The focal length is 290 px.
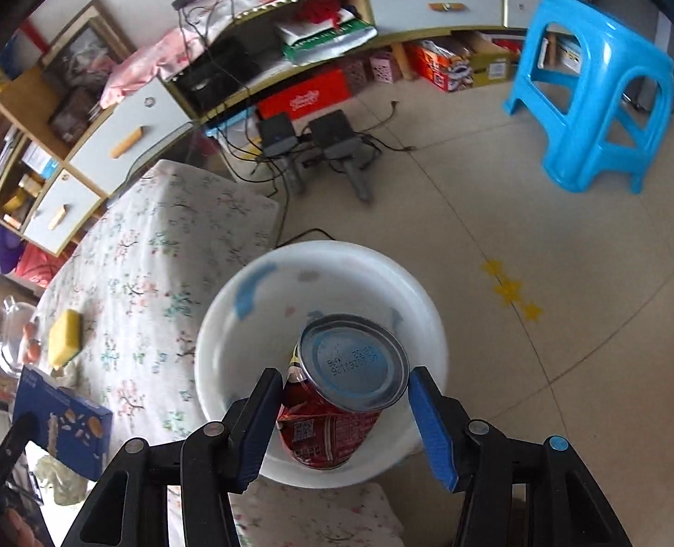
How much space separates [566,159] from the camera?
464 millimetres

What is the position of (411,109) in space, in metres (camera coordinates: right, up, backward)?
(0.212, 0.490, -0.725)

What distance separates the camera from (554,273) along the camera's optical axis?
44.6cm

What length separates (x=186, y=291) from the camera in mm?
248

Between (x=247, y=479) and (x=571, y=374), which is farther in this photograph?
(x=571, y=374)

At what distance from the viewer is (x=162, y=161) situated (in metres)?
0.365

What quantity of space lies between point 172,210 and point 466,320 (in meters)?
0.487

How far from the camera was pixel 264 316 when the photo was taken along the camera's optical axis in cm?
26.9

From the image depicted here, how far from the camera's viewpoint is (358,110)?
774 millimetres

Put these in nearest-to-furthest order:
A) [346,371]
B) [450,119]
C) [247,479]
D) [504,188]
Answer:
1. [247,479]
2. [346,371]
3. [504,188]
4. [450,119]

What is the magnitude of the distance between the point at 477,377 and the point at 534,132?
694 millimetres

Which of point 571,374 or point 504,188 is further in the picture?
point 504,188

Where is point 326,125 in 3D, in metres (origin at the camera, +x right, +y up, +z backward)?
(-0.025, 0.331, -0.572)

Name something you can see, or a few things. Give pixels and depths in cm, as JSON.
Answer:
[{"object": "red can", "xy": [333, 406], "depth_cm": 10.8}, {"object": "worktop", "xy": [159, 263], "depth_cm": 26.3}, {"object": "white bin", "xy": [234, 346], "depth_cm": 23.0}]

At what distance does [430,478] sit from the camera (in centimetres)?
36.9

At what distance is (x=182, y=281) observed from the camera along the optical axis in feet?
0.829

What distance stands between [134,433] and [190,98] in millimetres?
765

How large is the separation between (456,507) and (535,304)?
395 millimetres
